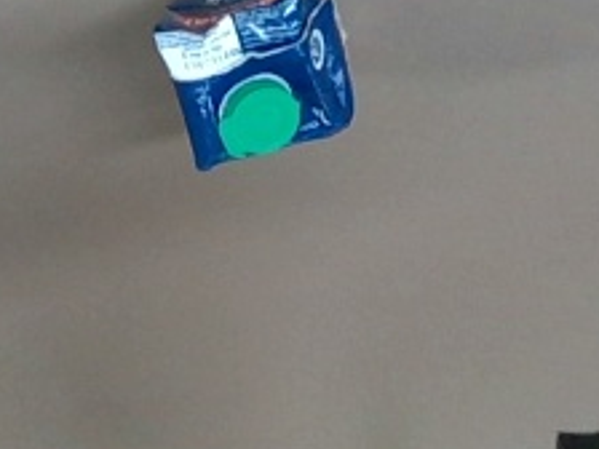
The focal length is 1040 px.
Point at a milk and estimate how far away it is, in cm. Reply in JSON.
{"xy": [258, 84], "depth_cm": 42.7}
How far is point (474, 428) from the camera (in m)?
0.70
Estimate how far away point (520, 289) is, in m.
0.67
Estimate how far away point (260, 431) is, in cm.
69.2
